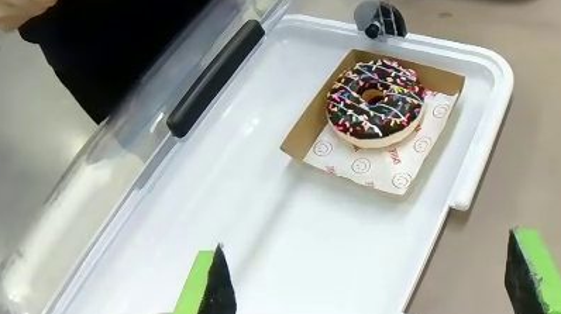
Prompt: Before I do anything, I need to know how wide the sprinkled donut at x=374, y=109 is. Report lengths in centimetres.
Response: 8.9 centimeters.

